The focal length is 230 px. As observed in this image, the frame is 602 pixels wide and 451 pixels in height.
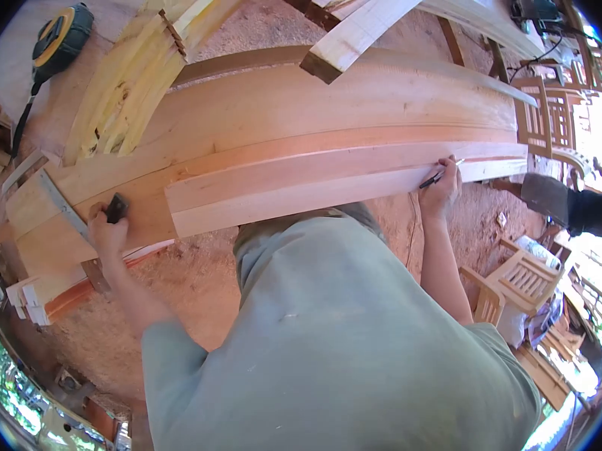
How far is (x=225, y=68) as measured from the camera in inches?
14.03

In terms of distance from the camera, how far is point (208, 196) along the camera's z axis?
1.267ft

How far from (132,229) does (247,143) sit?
319 mm

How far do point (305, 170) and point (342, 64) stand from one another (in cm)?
20.4

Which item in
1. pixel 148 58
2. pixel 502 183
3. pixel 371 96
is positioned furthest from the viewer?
pixel 502 183

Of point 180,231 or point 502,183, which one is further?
point 502,183

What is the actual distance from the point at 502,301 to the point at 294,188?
1873 millimetres

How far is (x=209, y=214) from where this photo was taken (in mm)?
399

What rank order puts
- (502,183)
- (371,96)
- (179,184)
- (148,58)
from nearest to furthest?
(148,58), (179,184), (371,96), (502,183)

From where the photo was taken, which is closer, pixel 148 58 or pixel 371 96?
pixel 148 58

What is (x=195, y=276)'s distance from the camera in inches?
53.31

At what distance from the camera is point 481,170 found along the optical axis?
0.471 metres

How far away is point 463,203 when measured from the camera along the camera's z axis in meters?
1.550

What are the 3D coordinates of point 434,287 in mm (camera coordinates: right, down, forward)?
(246, 114, 362)

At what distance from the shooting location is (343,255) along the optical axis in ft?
1.021

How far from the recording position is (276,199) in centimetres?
41.4

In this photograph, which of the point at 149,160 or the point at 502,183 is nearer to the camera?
the point at 149,160

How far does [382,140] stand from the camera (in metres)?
0.458

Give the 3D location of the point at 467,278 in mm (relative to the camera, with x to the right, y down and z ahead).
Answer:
(1585, 501, 1743)

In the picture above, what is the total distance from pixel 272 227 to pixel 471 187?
175.5cm

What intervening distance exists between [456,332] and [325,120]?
42.0 centimetres

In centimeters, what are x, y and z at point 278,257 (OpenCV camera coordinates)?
(-3.4, 4.9, 35.0)

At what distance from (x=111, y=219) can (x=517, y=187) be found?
2350 millimetres
